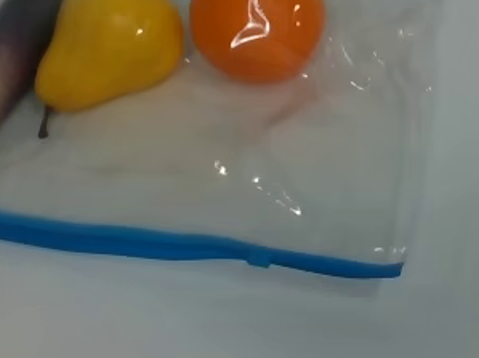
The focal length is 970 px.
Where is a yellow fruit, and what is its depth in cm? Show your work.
Location: (117, 39)
Opposite edges: (56, 29), (172, 69)
Span in pixels = sqrt((172 - 56)**2 + (69 - 29)**2) = 123 px
True span ~ 6.7 cm
Distance = focal length * true span / span in pixels = 970 * 6.7 / 123 = 52.8 cm
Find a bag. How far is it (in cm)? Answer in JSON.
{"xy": [297, 175], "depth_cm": 51.1}
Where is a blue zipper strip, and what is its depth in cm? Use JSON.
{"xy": [64, 235], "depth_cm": 48.9}
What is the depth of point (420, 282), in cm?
45.9
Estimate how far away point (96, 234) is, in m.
0.486
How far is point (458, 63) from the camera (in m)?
0.565
